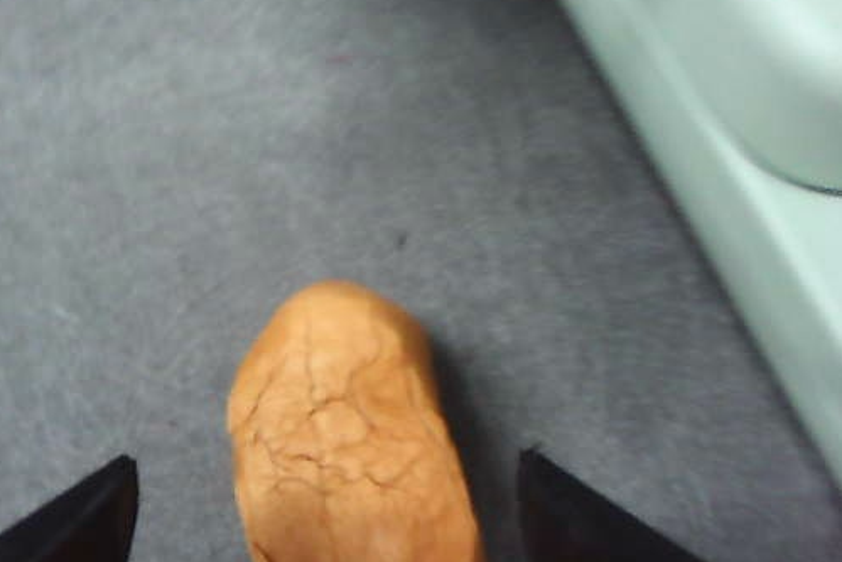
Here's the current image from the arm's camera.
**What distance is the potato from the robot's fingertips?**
33 millimeters

